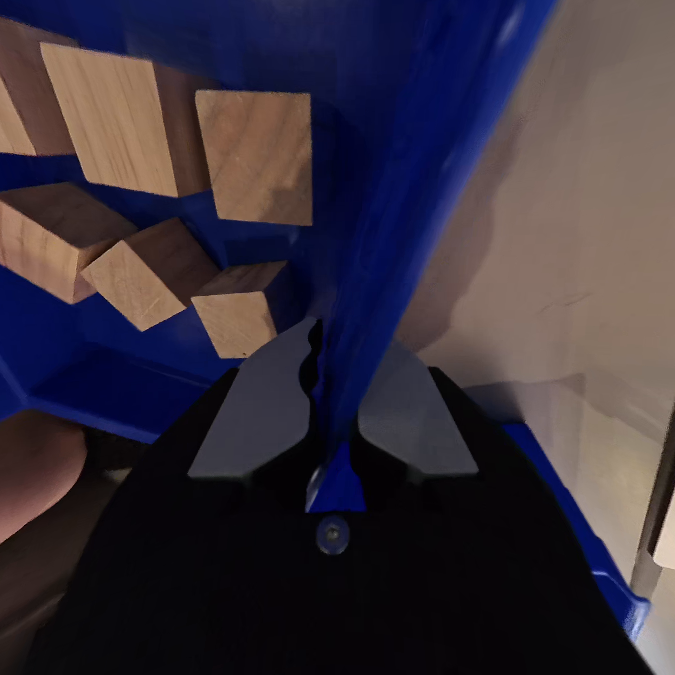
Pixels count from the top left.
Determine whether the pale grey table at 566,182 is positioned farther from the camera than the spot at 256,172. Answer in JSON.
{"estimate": true}
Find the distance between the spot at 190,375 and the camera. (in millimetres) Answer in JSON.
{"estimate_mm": 223}
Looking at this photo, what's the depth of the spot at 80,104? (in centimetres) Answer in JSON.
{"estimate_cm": 9.6}
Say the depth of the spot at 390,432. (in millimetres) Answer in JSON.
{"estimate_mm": 74}
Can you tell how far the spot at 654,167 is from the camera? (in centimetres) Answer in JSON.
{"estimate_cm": 11.6}
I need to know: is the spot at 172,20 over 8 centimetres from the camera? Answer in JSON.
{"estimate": true}
